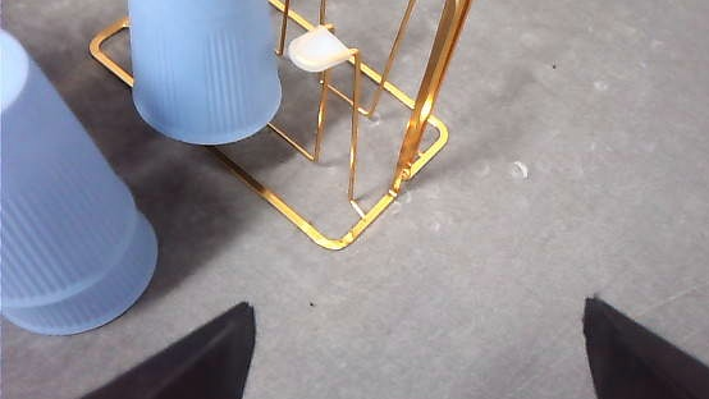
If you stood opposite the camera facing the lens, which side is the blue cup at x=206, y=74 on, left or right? Right
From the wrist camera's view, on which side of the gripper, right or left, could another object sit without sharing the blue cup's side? Right
